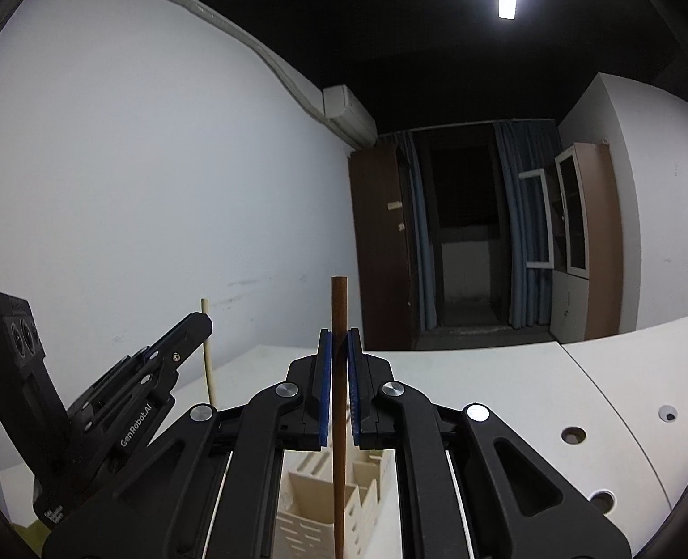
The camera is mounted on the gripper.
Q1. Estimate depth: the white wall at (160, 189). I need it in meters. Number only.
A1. 0.753

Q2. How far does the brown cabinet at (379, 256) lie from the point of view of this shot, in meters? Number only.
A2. 2.305

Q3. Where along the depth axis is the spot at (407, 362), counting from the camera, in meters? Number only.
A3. 0.788

